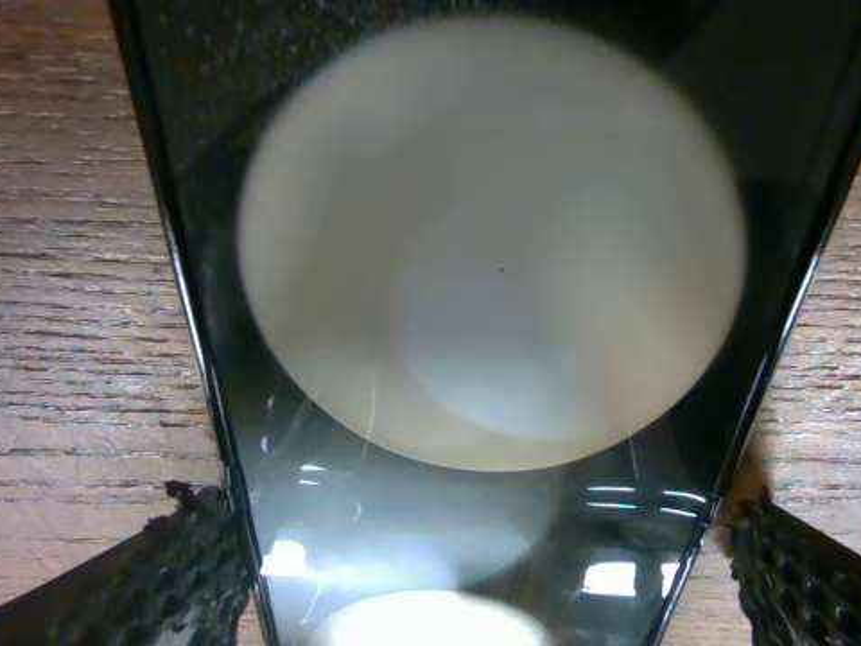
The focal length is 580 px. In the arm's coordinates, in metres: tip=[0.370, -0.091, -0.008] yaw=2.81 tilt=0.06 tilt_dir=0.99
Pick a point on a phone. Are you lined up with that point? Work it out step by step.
Phone: at (393, 539)
Going straight down, the gripper lands at: (499, 530)
Gap right in the image: about -0.016 m
Gap up in the image: about 0.002 m
Image right, in the arm's axes = (cos(yaw), sin(yaw)) = (cos(2.81), sin(2.81)) = (-0.946, 0.326)
Image up, in the arm's axes = (-sin(yaw), cos(yaw)) = (-0.326, -0.946)
Move = gap right * image right + gap up * image up = -0.016 * (-0.946, 0.326) + 0.002 * (-0.326, -0.946) = (0.014, -0.007) m
Goal = tip + move = (0.370, -0.091) + (0.014, -0.007) = (0.384, -0.098) m
Distance to move = sqrt(0.014^2 + (-0.007)^2) = 0.016 m
Lined up (within 0.02 m)? 0.016 < 0.02, so yes
